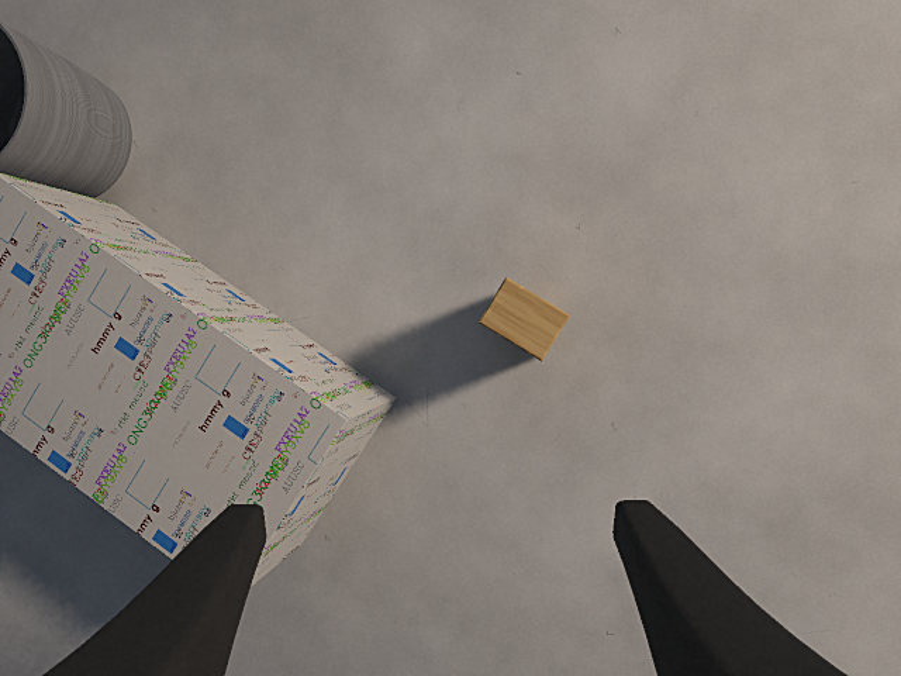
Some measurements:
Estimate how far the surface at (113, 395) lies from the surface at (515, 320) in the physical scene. 16.7 centimetres.
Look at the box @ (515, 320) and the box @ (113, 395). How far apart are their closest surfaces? 6.1 centimetres.
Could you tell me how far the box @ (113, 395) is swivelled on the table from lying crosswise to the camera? 33 deg.
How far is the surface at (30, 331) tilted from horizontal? 0 deg.
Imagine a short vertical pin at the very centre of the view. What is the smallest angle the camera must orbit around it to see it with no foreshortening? 81 deg.
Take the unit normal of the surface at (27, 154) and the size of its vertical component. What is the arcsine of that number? 0 deg.
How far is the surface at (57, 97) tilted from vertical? 1 deg.
